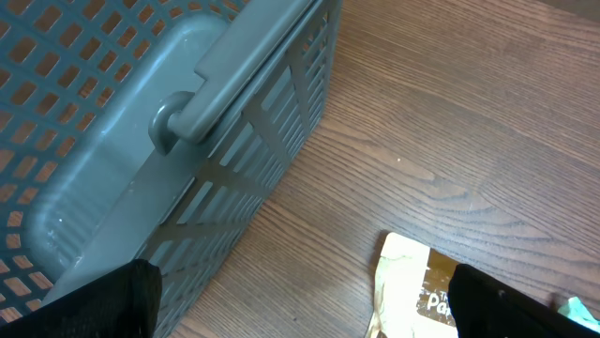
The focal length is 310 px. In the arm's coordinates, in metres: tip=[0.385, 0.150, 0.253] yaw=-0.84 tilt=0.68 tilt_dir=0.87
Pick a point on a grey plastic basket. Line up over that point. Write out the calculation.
Grey plastic basket: pixel (167, 83)
Where the gripper would land: (325, 248)
Offset right in the image ≈ -0.199 m
Offset up in the image ≈ 0.205 m
Image right, in the arm's axes = (cos(yaw), sin(yaw)) = (cos(-0.84), sin(-0.84)) = (0.667, -0.745)
Image up, in the arm's axes = (-sin(yaw), cos(yaw)) = (0.745, 0.667)
Move = offset right × image right + offset up × image up = -0.199 × (0.667, -0.745) + 0.205 × (0.745, 0.667) = (0.020, 0.285) m
Target = tip + move = (0.385, 0.150) + (0.020, 0.285) = (0.405, 0.435) m
Distance to move = √(0.020² + 0.285²) = 0.286 m
Lined up before the move (within 0.02 m)? 0.286 ≥ 0.02, so no
